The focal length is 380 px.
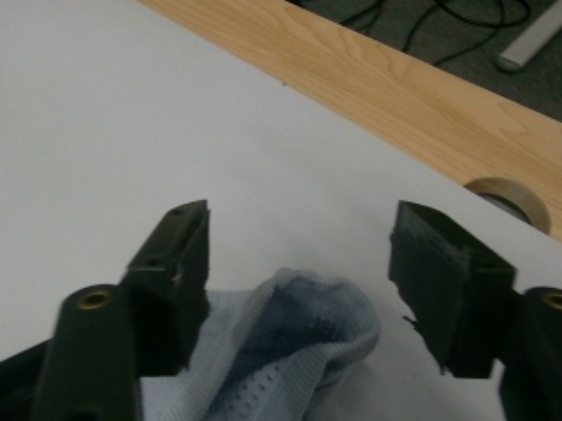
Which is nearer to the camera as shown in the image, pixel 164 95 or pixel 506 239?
pixel 506 239

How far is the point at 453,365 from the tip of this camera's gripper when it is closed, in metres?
0.053

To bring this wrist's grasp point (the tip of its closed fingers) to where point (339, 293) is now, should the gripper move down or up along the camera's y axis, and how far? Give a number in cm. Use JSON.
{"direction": "down", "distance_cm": 2.8}

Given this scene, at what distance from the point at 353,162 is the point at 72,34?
0.855ft

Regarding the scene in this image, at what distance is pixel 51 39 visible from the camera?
0.306 meters

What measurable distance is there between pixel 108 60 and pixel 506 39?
1.335m

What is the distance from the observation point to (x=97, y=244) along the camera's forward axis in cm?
20.4

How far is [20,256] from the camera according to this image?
20.3 centimetres

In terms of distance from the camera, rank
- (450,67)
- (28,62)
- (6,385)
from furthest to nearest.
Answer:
(450,67) > (28,62) > (6,385)

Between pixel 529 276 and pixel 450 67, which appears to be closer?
pixel 529 276

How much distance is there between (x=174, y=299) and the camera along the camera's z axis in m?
0.069

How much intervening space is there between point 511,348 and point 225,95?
0.229 m

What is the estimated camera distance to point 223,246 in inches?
7.85

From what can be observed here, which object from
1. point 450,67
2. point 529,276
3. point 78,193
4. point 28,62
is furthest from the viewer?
point 450,67

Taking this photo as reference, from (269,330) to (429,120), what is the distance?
186mm

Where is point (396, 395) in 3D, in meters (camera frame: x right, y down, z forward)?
(0.048, 0.077, 0.160)

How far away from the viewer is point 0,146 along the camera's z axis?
24.8 cm

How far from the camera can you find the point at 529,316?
2.59 inches

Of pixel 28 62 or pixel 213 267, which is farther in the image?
pixel 28 62

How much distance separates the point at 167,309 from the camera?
6.9 centimetres

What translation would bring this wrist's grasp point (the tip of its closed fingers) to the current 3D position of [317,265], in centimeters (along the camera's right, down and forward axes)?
(1.4, 2.1, 7.9)

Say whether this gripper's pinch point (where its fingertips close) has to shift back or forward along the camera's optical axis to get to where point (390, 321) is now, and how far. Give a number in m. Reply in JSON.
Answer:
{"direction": "forward", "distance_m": 0.064}

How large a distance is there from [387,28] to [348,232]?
51.23 inches

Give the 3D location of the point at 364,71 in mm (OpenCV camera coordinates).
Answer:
(63, -106, 294)

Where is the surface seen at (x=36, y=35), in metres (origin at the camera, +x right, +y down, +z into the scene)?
(-0.207, -0.148, 0.311)

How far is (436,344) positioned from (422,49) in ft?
4.381

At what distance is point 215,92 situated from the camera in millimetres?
261
